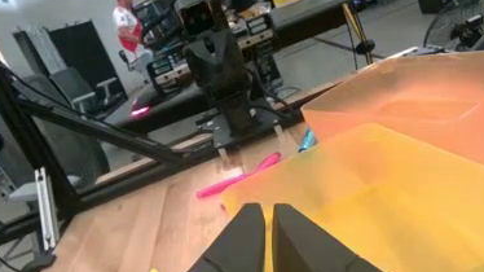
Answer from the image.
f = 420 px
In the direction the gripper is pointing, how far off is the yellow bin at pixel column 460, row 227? 8.5 in ahead.
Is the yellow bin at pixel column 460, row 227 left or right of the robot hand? Right, that's it.
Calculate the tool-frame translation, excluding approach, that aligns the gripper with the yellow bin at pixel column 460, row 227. Shift 7.4 in to the right and 5.2 in down.
